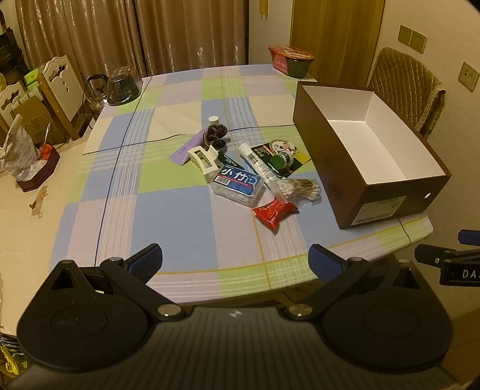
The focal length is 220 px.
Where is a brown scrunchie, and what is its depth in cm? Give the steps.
Location: (215, 132)
Opposite edges: (213, 147), (216, 123)
Apparent span = √((216 − 213)² + (147 − 123)²) = 24 px
Real span ≈ 5.3 cm
Depth = focal length × real span / apparent span = 220 × 5.3 / 24 = 48.6 cm
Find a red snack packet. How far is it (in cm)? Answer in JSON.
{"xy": [274, 211], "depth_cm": 36.3}
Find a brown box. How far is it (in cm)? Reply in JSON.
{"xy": [377, 169], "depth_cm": 45.3}
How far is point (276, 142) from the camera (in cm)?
50.0
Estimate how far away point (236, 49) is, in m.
1.50
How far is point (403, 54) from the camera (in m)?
0.64
